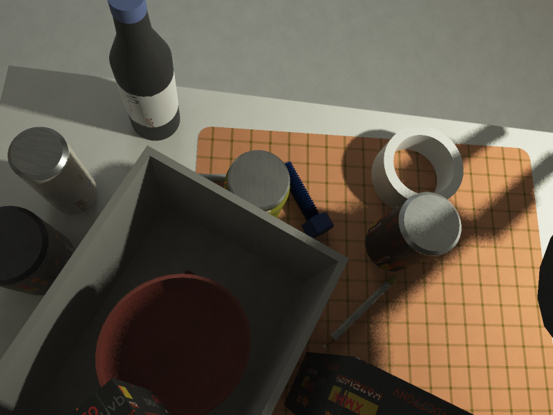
Along the viewing direction, how far away is the can located at 52,169? Around 0.455 metres.
Can you tell how far the spot at pixel 57,173 is from the camera? Around 0.458 metres.
Which one is deeper in the image, the spot at pixel 145,48 or the spot at pixel 529,386? Looks like the spot at pixel 529,386.
What's the camera's distance to the bowl located at 177,342? Its depth is about 0.474 metres.
What distance is the jar located at 259,180 from the camera at? Roughly 0.488 metres from the viewpoint.
If I drew a straight line from the jar located at 259,180 to the bowl located at 177,342, how long would it be? They're about 0.173 metres apart.
